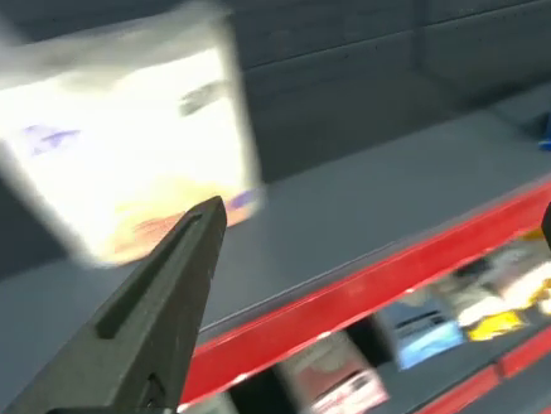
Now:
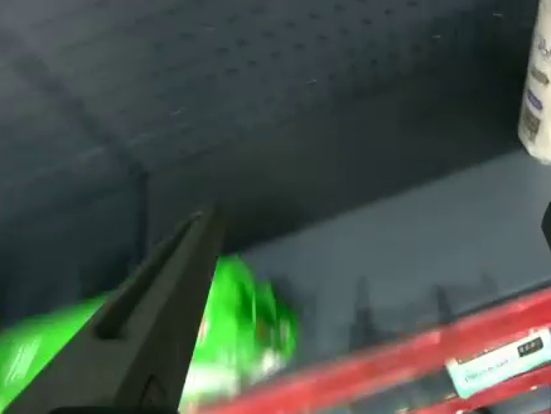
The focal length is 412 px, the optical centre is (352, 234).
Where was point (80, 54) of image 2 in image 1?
out of view
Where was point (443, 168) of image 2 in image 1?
out of view
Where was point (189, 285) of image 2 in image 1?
on the gripper
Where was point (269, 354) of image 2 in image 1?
out of view
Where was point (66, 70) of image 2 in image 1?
out of view
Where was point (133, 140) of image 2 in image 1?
out of view
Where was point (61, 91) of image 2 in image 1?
out of view
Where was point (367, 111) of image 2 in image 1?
out of view
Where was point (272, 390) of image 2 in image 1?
out of view
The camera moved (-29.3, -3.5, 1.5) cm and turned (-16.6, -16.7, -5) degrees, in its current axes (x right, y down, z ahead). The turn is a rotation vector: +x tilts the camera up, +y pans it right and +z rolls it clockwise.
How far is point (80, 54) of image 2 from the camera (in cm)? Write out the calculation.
Same point in image 1: out of view, so can't triangulate
Depth by eye ≈ 40.7 cm
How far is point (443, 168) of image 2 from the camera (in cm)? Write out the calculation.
Same point in image 1: out of view, so can't triangulate
Depth by eye ≈ 42.2 cm
